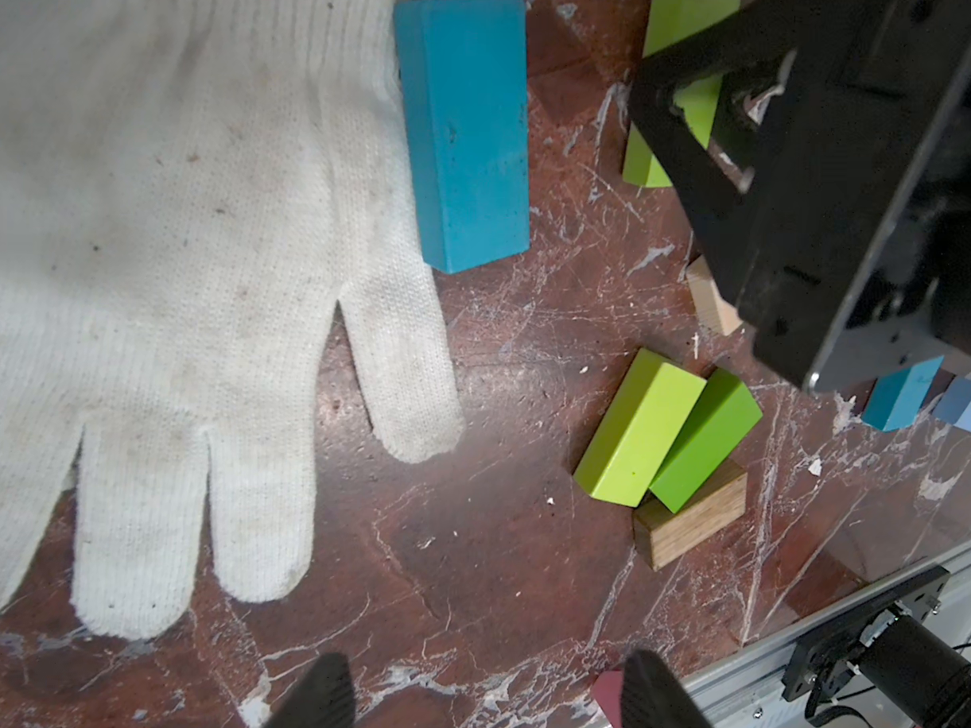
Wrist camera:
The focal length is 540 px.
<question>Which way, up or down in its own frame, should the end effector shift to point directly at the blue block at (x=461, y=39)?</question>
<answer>Up</answer>
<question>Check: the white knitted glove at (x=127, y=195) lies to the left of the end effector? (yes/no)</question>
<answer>Yes</answer>
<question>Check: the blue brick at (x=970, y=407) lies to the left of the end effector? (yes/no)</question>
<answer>No</answer>
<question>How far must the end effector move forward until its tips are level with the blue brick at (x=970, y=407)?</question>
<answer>241 mm</answer>
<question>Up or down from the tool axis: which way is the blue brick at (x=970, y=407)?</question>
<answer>Down</answer>
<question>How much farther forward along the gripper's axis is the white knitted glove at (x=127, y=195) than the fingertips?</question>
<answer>60 mm</answer>
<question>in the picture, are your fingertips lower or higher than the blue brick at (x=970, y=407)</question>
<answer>Lower</answer>
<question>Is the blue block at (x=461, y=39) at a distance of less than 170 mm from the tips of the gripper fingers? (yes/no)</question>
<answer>Yes</answer>
